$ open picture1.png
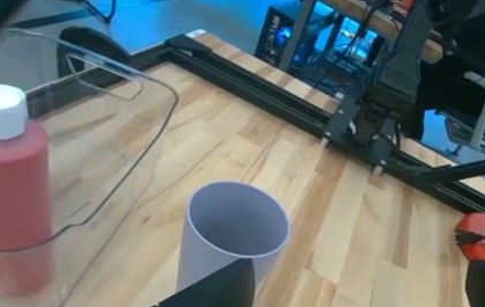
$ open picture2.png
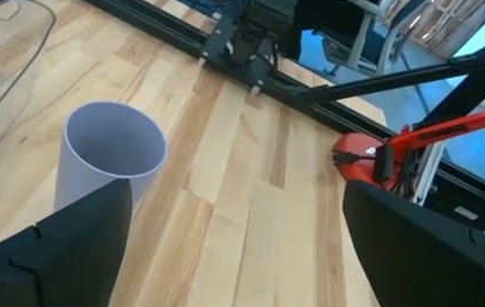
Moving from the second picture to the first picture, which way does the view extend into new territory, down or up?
Up

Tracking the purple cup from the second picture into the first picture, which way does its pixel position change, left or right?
Right

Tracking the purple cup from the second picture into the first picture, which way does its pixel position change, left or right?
Right

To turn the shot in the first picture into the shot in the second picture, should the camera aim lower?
Yes

